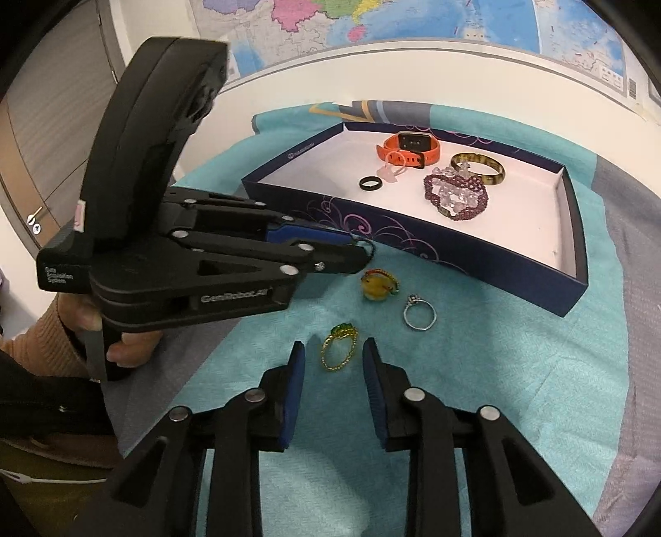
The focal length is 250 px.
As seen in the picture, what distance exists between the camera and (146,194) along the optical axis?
70 millimetres

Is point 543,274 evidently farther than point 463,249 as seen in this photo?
No

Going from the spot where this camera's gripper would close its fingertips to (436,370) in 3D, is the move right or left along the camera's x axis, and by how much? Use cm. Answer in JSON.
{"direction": "right", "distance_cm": 5.1}

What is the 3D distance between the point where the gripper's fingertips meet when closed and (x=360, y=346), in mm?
15

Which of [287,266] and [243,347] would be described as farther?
[243,347]

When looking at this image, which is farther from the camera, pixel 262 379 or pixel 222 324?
pixel 222 324

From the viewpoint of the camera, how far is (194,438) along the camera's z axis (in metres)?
0.060

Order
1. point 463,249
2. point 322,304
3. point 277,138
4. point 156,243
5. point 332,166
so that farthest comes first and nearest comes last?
1. point 277,138
2. point 332,166
3. point 322,304
4. point 463,249
5. point 156,243

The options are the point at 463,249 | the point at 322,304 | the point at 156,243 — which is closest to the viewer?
the point at 156,243

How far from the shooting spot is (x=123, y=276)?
0.205 ft

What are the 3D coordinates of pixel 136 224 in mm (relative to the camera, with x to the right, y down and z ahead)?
(-73, -23, 72)

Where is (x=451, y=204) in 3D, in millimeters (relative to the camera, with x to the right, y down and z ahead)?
(98, -67, 184)

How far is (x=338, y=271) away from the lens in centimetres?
14.5

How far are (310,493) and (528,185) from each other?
30.9cm

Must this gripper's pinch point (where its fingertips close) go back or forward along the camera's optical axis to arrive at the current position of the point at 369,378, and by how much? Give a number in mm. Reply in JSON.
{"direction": "back", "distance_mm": 30}

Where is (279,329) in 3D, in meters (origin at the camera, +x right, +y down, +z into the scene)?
(-0.031, 0.026, 0.149)

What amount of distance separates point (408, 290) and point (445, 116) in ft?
0.977

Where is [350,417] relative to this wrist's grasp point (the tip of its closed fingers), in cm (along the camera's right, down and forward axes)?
(0.8, 2.5, -2.1)

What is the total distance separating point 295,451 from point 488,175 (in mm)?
264

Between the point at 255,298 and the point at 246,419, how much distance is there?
4.5 centimetres

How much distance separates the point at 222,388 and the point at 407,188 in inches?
8.56

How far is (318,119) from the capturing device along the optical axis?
1.352 feet

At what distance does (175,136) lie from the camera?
2.65 inches

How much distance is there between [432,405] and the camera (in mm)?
70

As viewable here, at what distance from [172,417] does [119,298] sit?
0.136 ft

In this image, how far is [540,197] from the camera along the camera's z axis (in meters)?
0.176

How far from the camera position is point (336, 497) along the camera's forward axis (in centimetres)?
8.3
